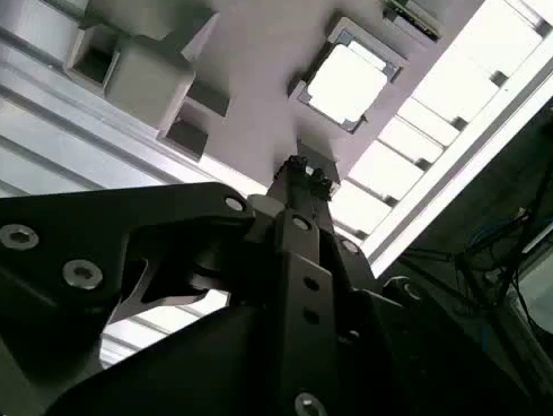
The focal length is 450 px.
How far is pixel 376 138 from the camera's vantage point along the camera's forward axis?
0.34 meters

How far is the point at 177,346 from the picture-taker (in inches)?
2.82

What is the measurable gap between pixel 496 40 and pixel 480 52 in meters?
0.01

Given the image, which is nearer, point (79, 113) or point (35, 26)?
point (35, 26)

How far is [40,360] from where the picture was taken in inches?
2.66

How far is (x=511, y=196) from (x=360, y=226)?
1115 millimetres

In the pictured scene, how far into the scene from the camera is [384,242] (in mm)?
397

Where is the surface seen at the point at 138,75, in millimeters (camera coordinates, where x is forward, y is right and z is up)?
(177, -55, 52)

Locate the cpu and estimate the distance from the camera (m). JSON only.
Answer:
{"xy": [348, 81], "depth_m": 0.304}

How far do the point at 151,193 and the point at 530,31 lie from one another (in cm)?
31.1

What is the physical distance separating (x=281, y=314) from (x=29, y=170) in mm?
345

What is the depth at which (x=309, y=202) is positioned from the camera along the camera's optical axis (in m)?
0.16

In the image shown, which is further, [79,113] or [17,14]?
[79,113]

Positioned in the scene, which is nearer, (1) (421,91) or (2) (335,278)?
(2) (335,278)

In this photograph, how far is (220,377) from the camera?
7.0cm

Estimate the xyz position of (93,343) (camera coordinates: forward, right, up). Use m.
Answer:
(0.073, -0.031, -0.023)

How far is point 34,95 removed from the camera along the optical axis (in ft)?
1.07

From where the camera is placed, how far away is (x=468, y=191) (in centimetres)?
131.3
